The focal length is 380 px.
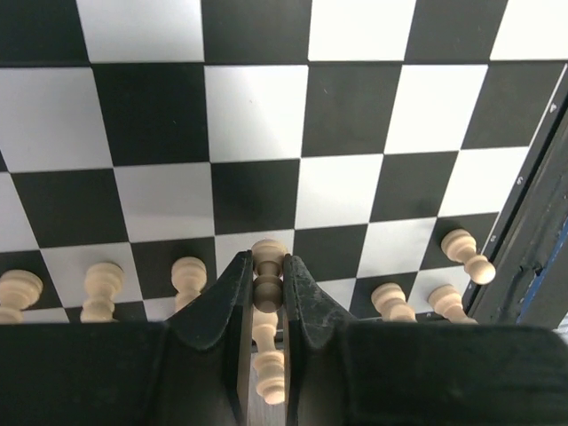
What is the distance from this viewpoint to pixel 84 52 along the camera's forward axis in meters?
0.117

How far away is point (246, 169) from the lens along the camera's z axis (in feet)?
0.496

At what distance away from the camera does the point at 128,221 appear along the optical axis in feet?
0.503

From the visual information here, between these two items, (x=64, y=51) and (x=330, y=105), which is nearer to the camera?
(x=64, y=51)

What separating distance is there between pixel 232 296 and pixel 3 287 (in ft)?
0.379

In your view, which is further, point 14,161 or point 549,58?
point 549,58

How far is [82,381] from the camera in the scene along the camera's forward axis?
0.031 meters

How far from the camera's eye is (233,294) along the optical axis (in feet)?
0.322

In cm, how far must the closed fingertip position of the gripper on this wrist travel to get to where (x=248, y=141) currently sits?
4.6

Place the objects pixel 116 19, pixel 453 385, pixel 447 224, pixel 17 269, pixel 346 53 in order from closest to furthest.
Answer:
pixel 453 385 < pixel 116 19 < pixel 346 53 < pixel 17 269 < pixel 447 224

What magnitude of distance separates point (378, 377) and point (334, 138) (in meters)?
0.128

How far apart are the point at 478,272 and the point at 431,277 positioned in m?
0.037

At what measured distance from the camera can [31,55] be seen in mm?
114

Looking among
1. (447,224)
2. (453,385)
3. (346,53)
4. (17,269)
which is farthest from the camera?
(447,224)

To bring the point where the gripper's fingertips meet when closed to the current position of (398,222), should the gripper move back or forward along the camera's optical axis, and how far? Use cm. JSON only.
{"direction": "forward", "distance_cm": 3.5}

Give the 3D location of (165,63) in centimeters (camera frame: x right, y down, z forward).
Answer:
(-3.9, -4.9, 12.3)

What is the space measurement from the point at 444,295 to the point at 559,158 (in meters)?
0.097

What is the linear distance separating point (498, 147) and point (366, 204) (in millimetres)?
63

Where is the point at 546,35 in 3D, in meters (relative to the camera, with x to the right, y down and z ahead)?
(0.098, -0.067, 0.146)

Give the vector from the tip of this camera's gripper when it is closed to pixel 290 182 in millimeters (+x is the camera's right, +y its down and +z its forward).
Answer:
(10, -31, 10)

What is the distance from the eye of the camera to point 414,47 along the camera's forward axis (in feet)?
0.452

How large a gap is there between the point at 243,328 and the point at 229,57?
88 millimetres

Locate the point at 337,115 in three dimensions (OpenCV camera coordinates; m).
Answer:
(0.020, -0.037, 0.146)

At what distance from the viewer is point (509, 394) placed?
3.1 centimetres

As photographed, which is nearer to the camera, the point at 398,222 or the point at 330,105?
the point at 330,105

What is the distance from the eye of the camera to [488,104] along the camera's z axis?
15.8 centimetres

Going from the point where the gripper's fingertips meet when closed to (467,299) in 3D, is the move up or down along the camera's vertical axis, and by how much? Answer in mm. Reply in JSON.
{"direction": "down", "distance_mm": 33}
